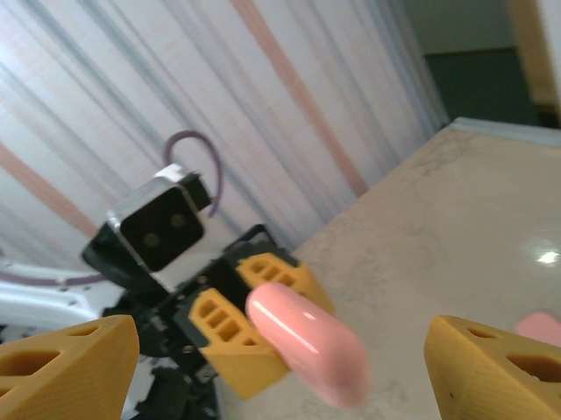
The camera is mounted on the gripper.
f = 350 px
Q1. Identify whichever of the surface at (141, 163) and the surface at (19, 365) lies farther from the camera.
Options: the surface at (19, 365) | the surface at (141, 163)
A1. the surface at (141, 163)

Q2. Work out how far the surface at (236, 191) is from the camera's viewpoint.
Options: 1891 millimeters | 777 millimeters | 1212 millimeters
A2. 777 millimeters

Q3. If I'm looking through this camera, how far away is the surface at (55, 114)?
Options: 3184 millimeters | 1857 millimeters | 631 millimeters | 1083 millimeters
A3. 631 millimeters

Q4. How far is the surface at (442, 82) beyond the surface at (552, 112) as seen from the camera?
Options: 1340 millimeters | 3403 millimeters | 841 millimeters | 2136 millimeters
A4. 2136 millimeters

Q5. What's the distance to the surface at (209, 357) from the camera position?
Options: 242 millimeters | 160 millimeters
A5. 160 millimeters

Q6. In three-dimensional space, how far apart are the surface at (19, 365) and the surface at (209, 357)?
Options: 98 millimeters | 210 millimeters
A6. 98 millimeters

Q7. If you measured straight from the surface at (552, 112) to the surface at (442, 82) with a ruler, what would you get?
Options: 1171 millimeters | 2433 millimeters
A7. 2433 millimeters

